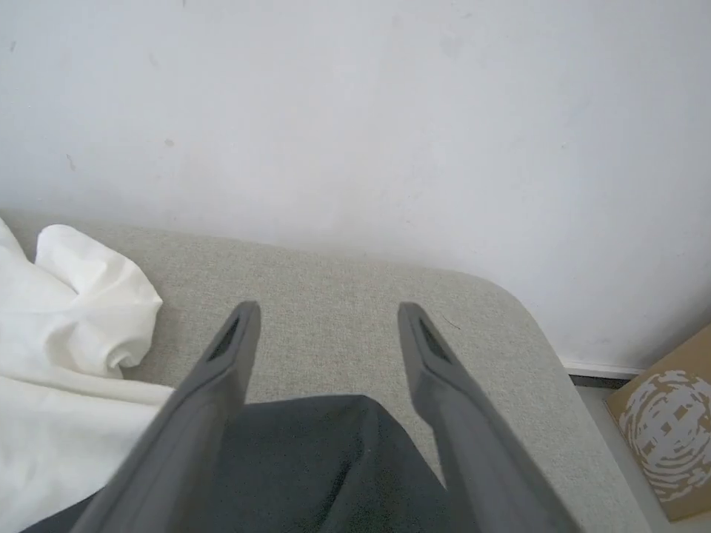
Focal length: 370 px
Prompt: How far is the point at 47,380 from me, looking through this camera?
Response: It's 19 centimeters away.

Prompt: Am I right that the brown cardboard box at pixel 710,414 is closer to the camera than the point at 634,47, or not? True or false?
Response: false

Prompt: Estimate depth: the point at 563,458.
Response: 29 centimeters, roughly.

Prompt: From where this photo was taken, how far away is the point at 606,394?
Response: It's about 80 centimeters away.

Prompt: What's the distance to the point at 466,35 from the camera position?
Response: Roughly 36 centimeters from the viewpoint.

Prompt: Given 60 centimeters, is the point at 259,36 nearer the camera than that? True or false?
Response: true

